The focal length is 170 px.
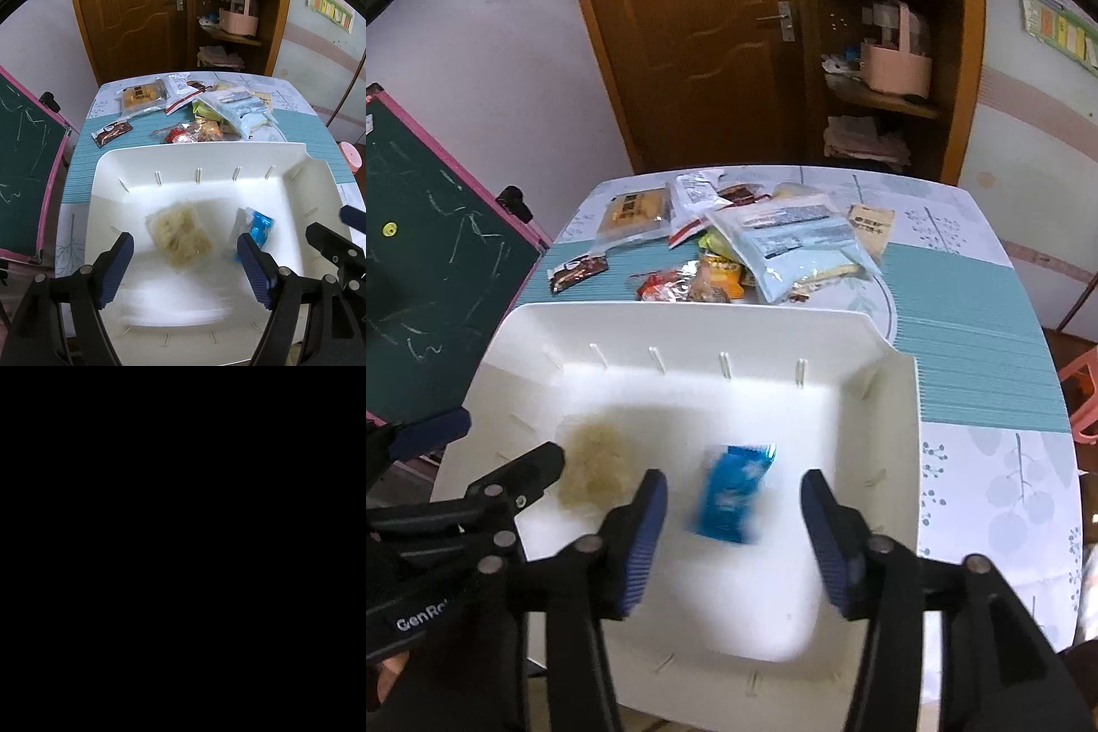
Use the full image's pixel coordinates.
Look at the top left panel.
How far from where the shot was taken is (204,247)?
205 millimetres

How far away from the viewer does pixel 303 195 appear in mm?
243

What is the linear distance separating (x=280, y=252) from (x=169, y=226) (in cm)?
17.1

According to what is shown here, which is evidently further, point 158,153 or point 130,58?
point 130,58

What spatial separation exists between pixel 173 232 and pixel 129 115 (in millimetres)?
258

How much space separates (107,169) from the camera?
0.209 meters

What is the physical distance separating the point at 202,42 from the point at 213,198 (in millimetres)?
1418

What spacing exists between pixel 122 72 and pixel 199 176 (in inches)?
60.63

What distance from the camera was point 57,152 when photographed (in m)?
0.489

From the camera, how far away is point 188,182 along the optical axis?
27.1cm

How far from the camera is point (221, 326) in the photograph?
16.9cm

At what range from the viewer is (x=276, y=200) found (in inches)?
10.06

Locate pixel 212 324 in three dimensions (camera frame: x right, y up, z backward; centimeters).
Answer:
(4.0, -18.7, -17.1)

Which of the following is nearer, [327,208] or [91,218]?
[91,218]

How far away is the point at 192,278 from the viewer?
0.673 feet

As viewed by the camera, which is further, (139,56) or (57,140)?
(139,56)

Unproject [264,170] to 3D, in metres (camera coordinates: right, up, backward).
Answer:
(0.131, 0.022, -0.256)
